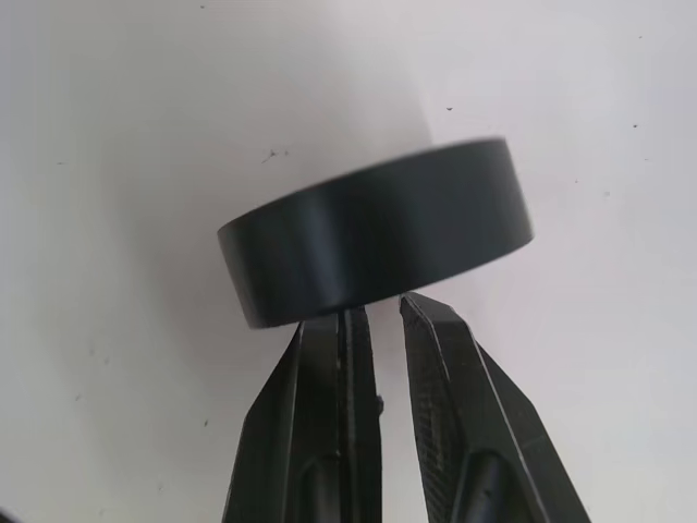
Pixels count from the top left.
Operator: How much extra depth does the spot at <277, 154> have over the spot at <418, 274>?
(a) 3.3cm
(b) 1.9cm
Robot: (a) 3.3cm
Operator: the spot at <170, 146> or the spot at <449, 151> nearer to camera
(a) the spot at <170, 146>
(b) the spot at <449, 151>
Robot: (b) the spot at <449, 151>
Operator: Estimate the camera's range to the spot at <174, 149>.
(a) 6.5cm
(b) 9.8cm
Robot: (b) 9.8cm
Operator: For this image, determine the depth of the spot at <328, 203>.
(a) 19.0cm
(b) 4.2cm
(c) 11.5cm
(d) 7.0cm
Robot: (d) 7.0cm
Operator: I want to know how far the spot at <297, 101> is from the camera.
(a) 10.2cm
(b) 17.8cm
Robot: (a) 10.2cm
